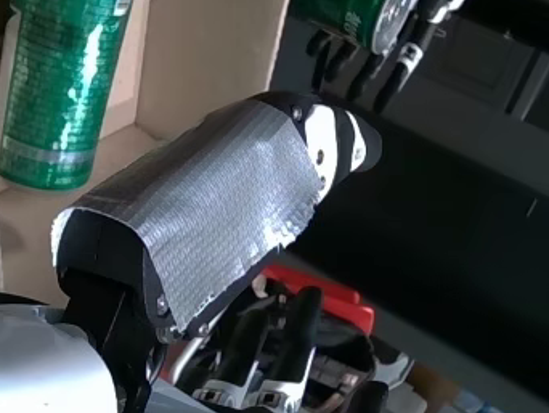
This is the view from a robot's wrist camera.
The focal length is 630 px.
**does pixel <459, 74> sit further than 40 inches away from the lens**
Yes

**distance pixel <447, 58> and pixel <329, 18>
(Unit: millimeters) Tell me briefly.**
The segment joining pixel <447, 58> and pixel <329, 18> has a length of 2153 millimeters.

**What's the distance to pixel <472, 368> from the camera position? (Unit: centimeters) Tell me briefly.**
Looking through the camera, pixel <472, 368> is about 306.1 centimeters away.

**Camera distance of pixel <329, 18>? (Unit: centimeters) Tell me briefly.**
Pixel <329, 18> has a depth from the camera of 37.6 centimeters.

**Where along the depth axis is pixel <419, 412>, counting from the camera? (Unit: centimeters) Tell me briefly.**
The estimated depth of pixel <419, 412> from the camera is 416.8 centimeters.

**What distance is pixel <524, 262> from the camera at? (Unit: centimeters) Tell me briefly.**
From where the picture was taken, pixel <524, 262> is about 271.1 centimeters away.

